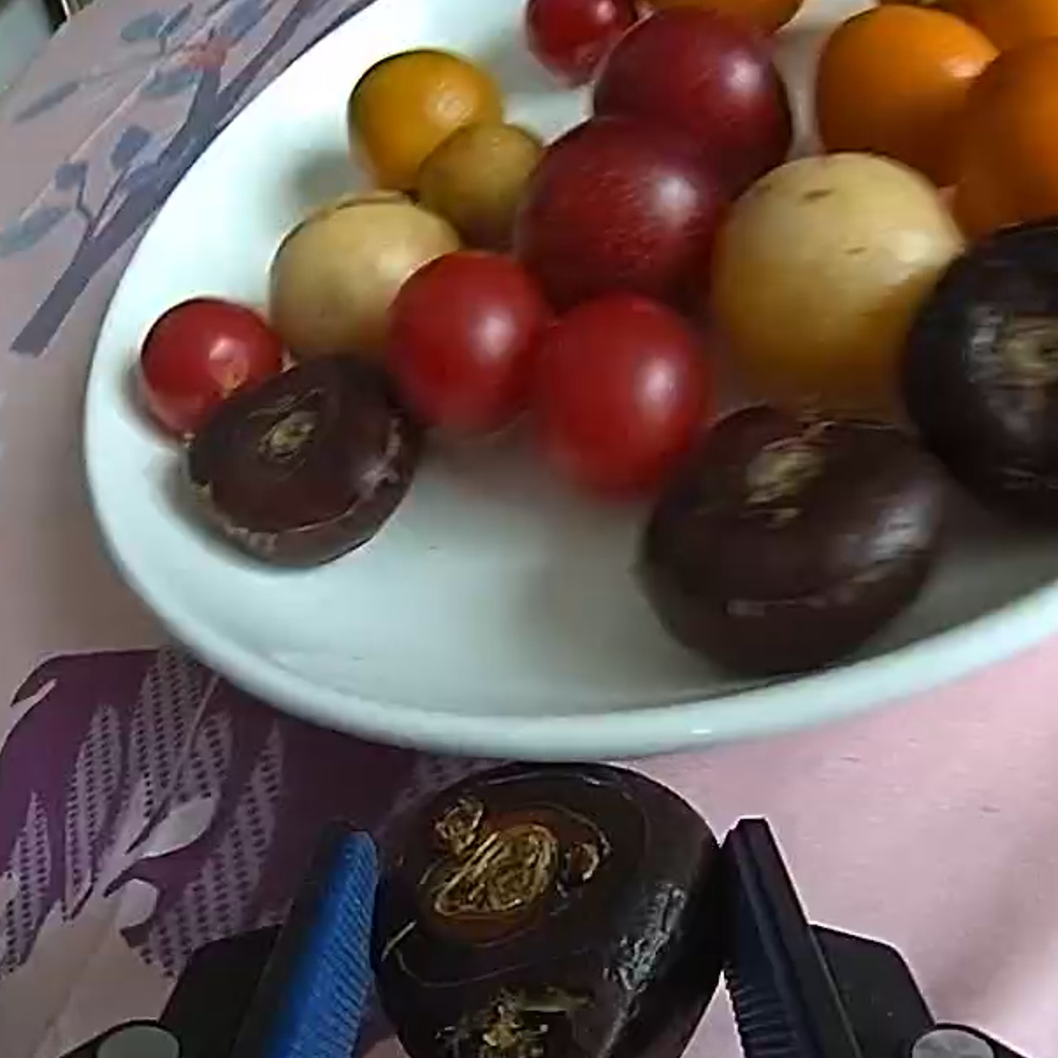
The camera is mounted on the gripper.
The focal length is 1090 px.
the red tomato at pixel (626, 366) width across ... 27 millimetres
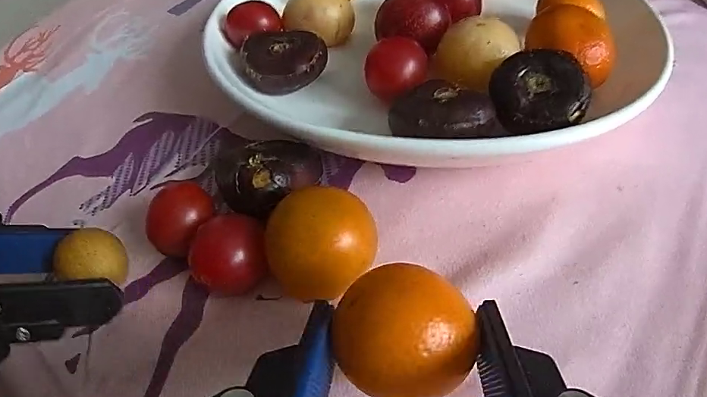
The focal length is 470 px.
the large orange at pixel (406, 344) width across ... 36 millimetres
